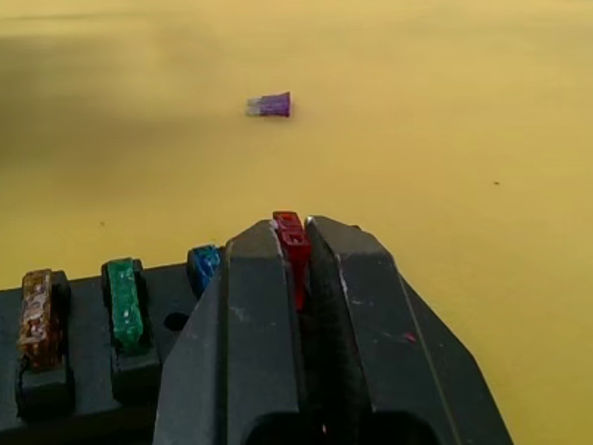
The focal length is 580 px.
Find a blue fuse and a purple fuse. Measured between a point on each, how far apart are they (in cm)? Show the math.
Blue fuse: pixel (202, 257), depth ≈ 11.3 cm
Purple fuse: pixel (275, 105), depth ≈ 23.1 cm
Difference in the image plane ≈ 5.1 cm
Depth difference = 23.1 - 11.3 = 11.8 cm
Total distance = √(difference in the image plane² + depth difference²) = √(5.1² + 11.8²) = 12.9 cm
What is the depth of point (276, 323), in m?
0.07
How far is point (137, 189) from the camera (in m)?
0.18
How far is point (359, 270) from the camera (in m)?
0.08
